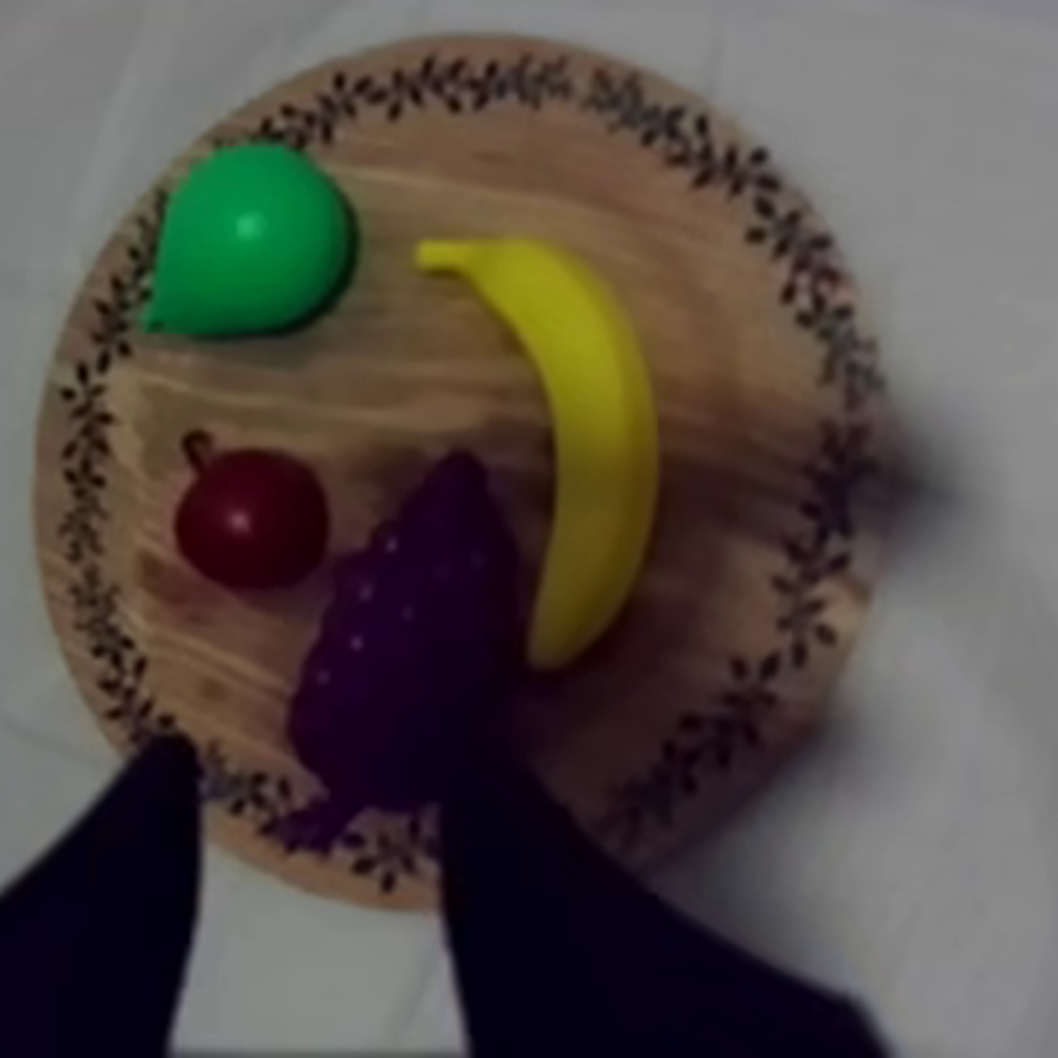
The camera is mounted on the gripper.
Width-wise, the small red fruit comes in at 4.9 centimetres.
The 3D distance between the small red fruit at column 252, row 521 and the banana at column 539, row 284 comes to 11.7 centimetres.
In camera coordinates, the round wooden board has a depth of 38.6 centimetres.
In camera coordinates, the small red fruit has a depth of 36.1 centimetres.
